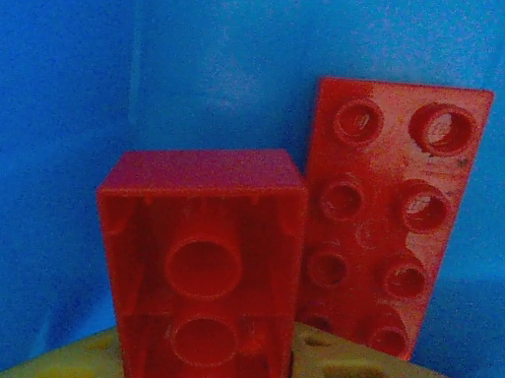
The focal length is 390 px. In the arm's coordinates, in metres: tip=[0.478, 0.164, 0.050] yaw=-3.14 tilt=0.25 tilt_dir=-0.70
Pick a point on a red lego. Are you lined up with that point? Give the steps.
Red lego: at (203, 227)
Going straight down, the gripper lands at: (208, 346)
Gap right in the image ~ 0.003 m
Gap up in the image ~ 0.038 m
Image right, in the arm's axes = (cos(yaw), sin(yaw)) = (cos(-3.14), sin(-3.14)) = (-1.000, -0.002)
Image up, in the arm's axes = (-sin(yaw), cos(yaw)) = (0.002, -1.000)
Move = gap right * image right + gap up * image up = 0.003 * (-1.000, -0.002) + 0.038 * (0.002, -1.000) = (-0.003, -0.038) m
Goal = tip + move = (0.478, 0.164) + (-0.003, -0.038) = (0.475, 0.126) m
Distance to move = sqrt((-0.003)**2 + (-0.038)**2) = 0.038 m
Lined up (within 0.02 m)? 0.038 >= 0.02, so no
